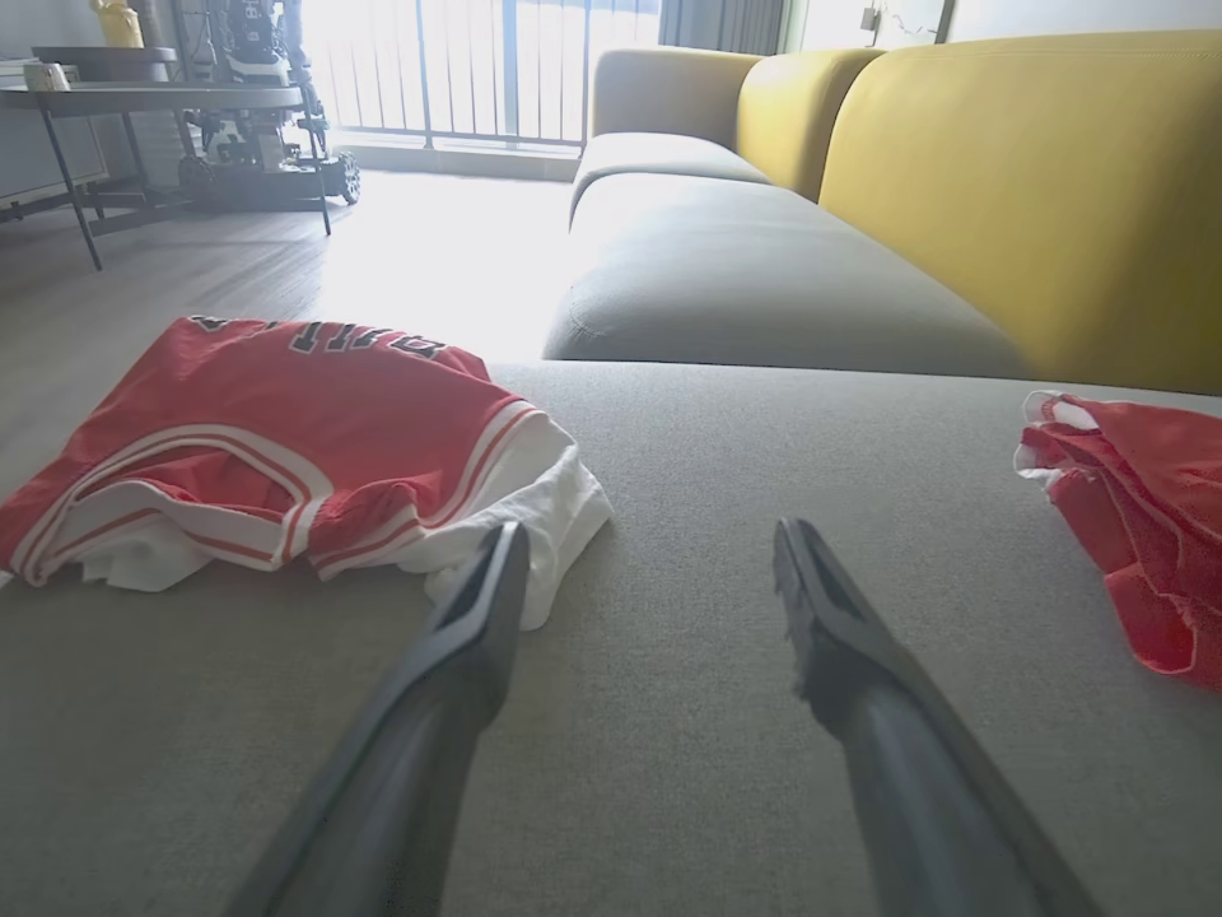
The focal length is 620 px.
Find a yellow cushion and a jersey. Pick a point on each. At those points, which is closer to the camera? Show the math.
Yellow cushion: pixel (1160, 189), depth ≈ 60.5 cm
Jersey: pixel (322, 441), depth ≈ 32.0 cm
Comparison: 32.0 < 60.5
Closer to the camera: jersey
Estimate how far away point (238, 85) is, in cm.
208.5
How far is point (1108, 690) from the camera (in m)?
0.24
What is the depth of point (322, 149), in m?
2.60
